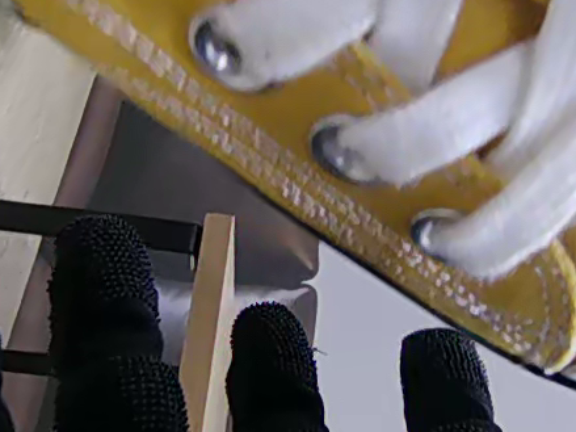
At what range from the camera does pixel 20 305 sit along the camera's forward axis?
520 mm

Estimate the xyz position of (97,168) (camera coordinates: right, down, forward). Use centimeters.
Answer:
(-16.4, -4.1, 61.5)

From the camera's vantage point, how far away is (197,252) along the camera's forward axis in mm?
315

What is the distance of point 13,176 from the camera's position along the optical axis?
494 mm

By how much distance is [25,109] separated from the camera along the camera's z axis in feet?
1.656

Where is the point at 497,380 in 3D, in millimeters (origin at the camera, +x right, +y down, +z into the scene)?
(145, 113, 501)

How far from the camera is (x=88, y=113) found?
64.8 centimetres

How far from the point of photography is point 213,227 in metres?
0.314

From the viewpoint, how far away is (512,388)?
1.631 ft

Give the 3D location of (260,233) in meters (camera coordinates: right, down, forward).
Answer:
(-0.022, 0.013, 0.572)

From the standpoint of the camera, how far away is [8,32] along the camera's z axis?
0.466m

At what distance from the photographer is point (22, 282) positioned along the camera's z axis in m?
0.525
